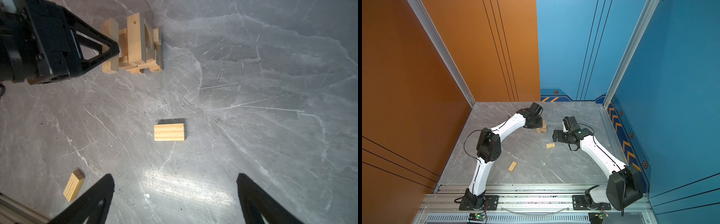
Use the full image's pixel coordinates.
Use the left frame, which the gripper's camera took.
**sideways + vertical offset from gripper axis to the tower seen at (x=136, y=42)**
The planar move that aligns the end effector with the tower seen at (x=136, y=42) is 58 millimetres left and 86 millimetres up.

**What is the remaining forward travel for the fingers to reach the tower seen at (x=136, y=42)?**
The tower seen at (x=136, y=42) lies ahead of the gripper tips, along the gripper axis, by 159 millimetres.

